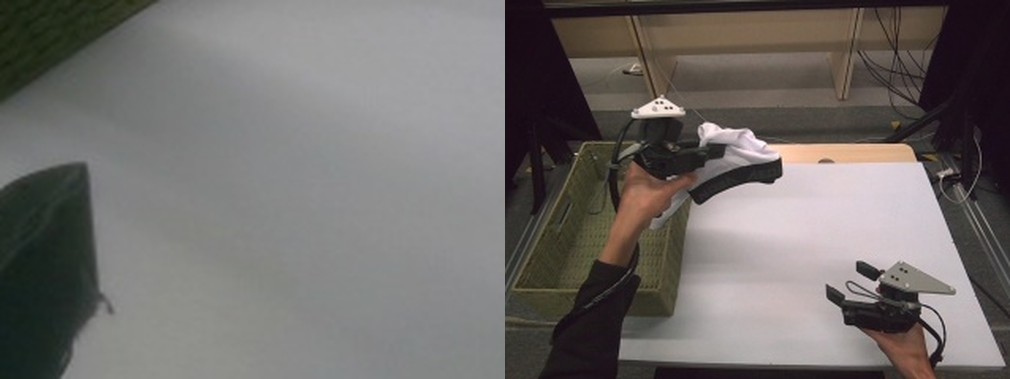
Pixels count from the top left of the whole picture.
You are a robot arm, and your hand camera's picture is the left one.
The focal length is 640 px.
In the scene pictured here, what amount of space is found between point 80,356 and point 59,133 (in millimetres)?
149

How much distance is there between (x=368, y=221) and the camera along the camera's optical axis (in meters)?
0.261

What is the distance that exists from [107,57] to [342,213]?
210 millimetres

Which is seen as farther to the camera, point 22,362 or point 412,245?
point 412,245

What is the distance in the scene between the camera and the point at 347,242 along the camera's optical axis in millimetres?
255

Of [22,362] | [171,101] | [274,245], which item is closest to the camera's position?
[22,362]

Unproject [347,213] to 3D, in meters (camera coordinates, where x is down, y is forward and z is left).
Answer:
(0.010, 0.267, -0.040)

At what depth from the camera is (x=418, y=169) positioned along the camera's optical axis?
27.9 cm

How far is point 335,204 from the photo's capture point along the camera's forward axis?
0.272m

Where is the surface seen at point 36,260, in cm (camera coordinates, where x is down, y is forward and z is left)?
(0.8, 7.8, 2.6)

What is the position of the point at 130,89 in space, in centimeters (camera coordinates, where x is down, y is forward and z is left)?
(-5.8, 36.9, 7.0)

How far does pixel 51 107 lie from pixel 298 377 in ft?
0.760

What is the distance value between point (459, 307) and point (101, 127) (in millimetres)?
210

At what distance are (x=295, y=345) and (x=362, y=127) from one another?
0.123 meters

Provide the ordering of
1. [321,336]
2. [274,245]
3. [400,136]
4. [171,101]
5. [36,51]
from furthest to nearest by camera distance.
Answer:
[36,51]
[171,101]
[400,136]
[274,245]
[321,336]

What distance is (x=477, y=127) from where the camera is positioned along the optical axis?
291mm

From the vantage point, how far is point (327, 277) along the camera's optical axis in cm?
24.4

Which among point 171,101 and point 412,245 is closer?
point 412,245

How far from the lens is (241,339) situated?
0.231m

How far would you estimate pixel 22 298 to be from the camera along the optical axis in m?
0.074

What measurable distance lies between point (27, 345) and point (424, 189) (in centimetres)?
21.7

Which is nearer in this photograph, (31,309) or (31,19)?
(31,309)

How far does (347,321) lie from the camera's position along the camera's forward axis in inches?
8.97
